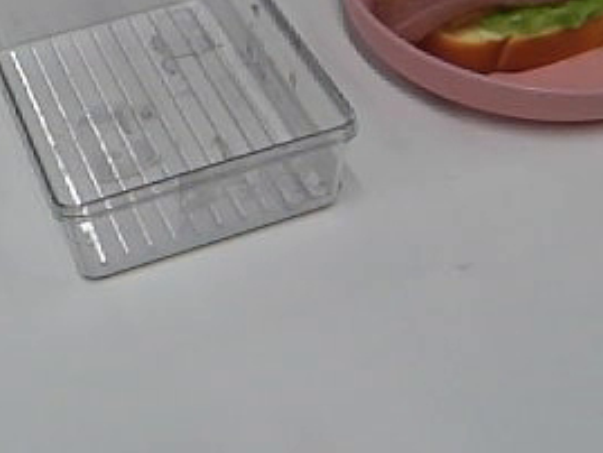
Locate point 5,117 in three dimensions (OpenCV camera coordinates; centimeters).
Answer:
(-14.6, -5.4, 53.9)

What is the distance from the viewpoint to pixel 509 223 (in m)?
0.50

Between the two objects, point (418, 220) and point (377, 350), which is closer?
point (377, 350)

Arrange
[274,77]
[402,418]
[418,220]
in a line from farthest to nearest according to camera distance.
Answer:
[274,77] > [418,220] > [402,418]

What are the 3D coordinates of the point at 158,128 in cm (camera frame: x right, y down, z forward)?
(-7.0, -4.7, 53.6)

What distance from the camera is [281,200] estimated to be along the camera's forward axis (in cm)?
48.6

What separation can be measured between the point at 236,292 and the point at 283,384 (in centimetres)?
5.1

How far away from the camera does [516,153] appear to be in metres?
0.53

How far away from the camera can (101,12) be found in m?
0.59

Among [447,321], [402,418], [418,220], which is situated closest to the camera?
[402,418]

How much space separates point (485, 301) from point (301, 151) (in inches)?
3.87

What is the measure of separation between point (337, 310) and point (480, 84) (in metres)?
0.14

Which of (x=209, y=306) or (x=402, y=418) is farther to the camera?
(x=209, y=306)

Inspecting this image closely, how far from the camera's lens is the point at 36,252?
478mm

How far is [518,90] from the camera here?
1.701 feet

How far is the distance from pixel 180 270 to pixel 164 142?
0.271 feet

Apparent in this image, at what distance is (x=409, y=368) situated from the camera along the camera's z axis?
1.445 feet

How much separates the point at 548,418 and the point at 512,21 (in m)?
0.21

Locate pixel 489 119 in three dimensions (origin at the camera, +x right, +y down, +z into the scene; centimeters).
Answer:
(8.9, -5.0, 54.3)

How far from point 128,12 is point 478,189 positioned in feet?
0.71

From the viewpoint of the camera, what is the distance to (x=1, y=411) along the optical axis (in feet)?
1.38

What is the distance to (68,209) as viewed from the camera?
0.44 m

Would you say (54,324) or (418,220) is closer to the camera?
(54,324)
